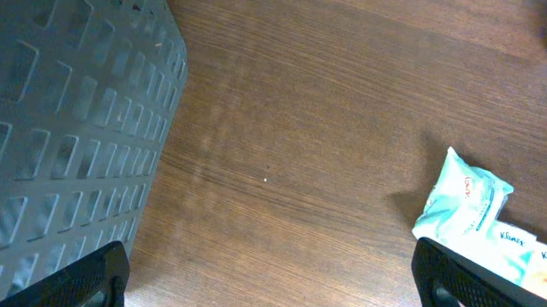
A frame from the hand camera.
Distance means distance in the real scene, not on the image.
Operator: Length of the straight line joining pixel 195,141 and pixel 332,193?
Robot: about 18.1 centimetres
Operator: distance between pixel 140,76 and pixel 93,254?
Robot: about 20.5 centimetres
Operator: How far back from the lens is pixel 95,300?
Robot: about 8.2 centimetres
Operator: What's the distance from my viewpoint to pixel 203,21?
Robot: about 37.9 centimetres
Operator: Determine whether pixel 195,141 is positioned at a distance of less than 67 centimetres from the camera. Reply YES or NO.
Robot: YES
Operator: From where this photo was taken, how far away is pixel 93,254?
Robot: about 8.0 centimetres
